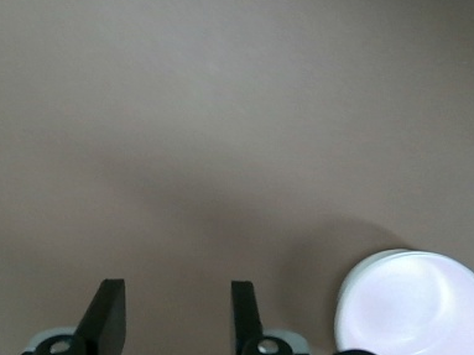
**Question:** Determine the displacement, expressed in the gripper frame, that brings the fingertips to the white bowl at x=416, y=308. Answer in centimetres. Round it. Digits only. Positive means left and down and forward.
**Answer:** [-18, +11, +22]

